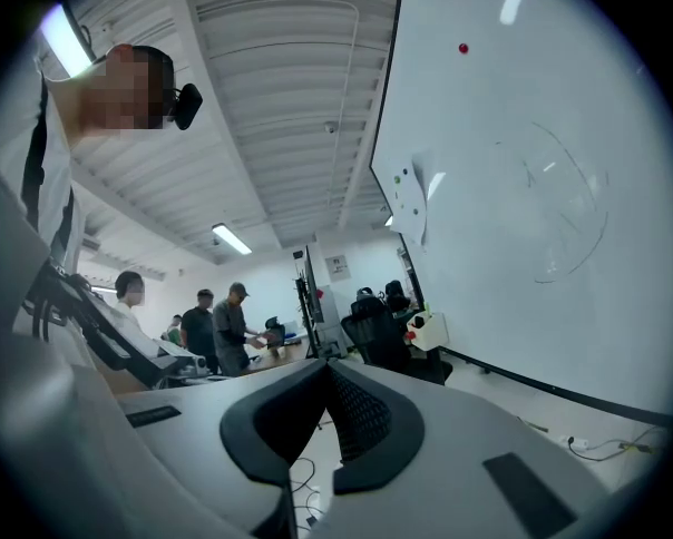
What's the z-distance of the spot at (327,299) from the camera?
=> 3.676 m
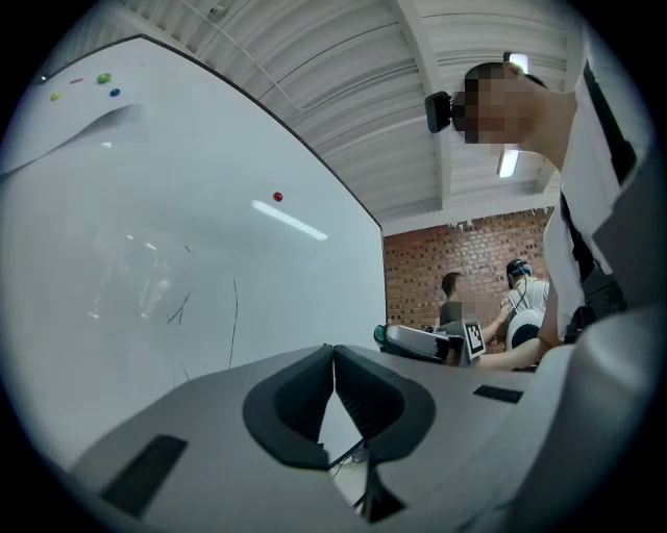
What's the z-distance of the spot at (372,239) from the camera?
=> 0.722 m
